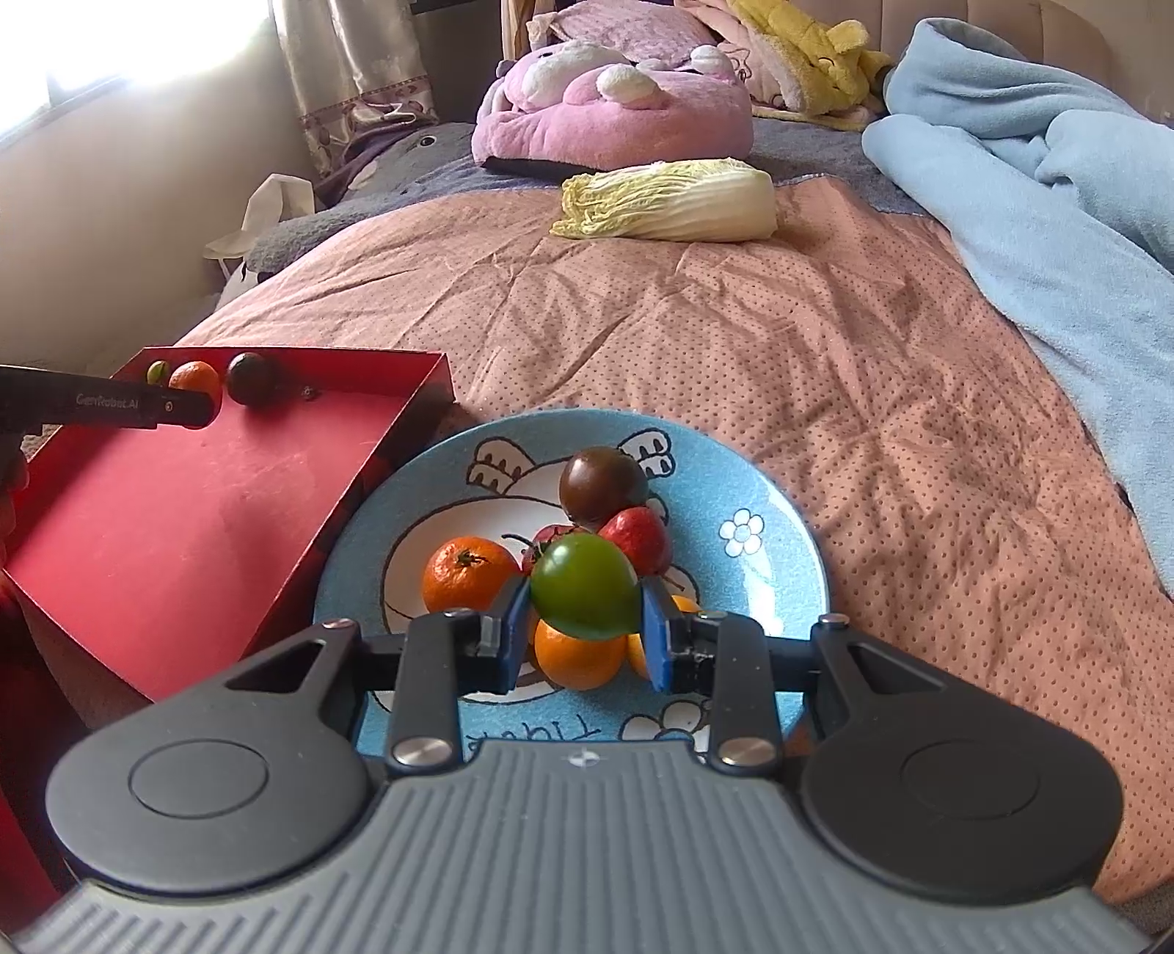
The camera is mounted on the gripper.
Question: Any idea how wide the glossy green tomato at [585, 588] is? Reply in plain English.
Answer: The glossy green tomato at [585, 588] measures 27mm across.

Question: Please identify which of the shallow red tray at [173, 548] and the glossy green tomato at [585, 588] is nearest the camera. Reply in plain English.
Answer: Of the two, the shallow red tray at [173, 548] and the glossy green tomato at [585, 588], the one nearest the camera is the glossy green tomato.

